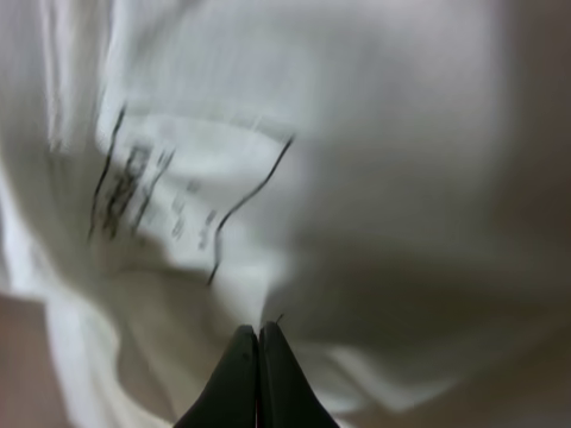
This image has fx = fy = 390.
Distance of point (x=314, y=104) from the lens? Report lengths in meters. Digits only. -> 0.116
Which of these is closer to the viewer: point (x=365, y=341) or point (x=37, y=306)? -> point (x=365, y=341)
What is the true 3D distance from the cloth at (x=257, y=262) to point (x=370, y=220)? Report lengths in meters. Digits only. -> 0.039
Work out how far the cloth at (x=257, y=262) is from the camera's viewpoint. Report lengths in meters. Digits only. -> 0.127
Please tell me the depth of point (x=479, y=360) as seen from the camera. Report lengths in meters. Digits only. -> 0.124
